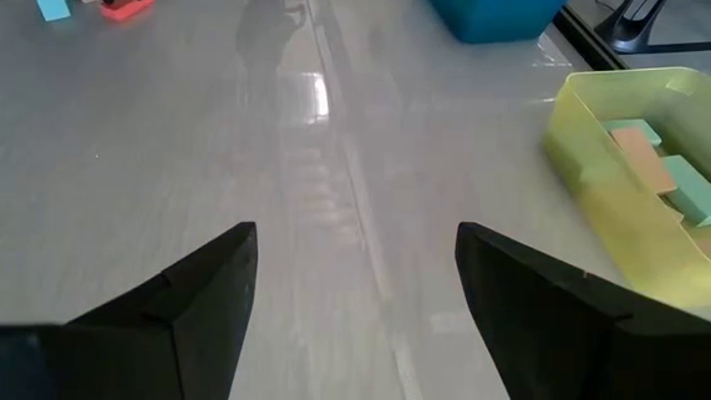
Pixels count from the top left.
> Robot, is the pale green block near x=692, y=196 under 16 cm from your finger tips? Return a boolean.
false
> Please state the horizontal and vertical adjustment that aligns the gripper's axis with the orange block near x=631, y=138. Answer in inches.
The in-plane displacement from the gripper axis to the orange block near x=631, y=138 amounts to 10.4 in to the right and 1.4 in down.
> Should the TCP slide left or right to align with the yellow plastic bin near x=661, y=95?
Looks like right.
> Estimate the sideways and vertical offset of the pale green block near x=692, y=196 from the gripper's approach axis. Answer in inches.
Shift 11.6 in to the right and 2.9 in down.
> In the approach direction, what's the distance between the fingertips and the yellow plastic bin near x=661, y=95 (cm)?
Close to 26.7 cm.
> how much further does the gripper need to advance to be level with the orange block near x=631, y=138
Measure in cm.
23.9 cm forward.
